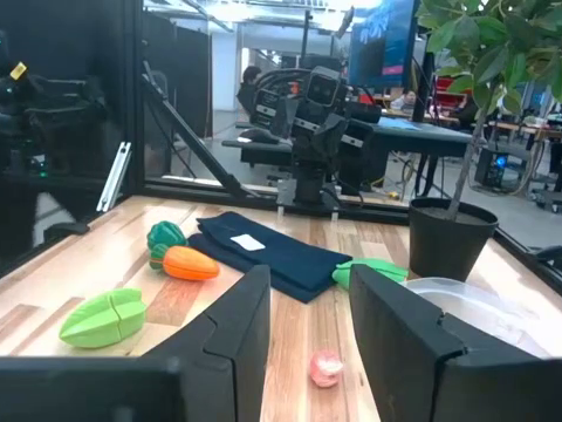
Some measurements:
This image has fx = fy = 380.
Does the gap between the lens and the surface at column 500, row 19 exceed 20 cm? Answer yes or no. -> yes
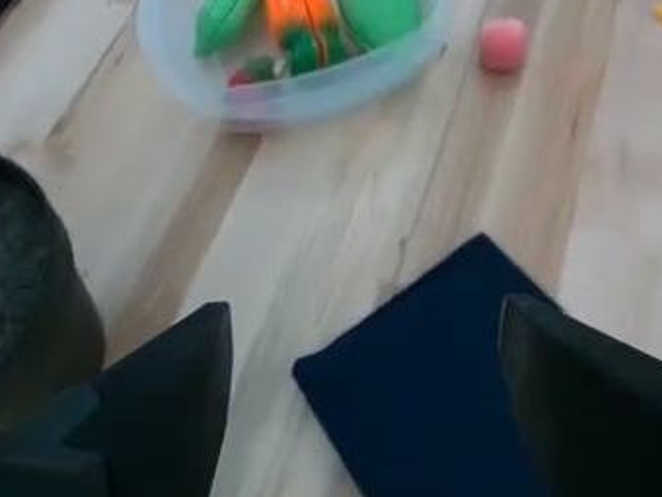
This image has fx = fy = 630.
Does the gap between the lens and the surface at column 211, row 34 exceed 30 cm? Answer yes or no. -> yes
